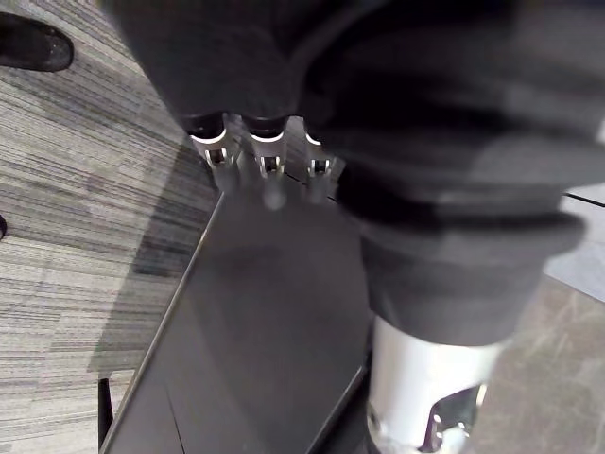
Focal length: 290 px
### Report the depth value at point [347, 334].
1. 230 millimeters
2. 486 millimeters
1

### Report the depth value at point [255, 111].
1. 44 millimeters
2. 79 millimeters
2

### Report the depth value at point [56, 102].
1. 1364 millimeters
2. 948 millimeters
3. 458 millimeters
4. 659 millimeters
3

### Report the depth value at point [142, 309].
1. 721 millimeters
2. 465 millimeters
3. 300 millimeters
1

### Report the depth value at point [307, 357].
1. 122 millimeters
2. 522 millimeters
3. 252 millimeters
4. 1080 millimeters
3

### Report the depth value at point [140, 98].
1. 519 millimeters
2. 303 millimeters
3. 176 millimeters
1

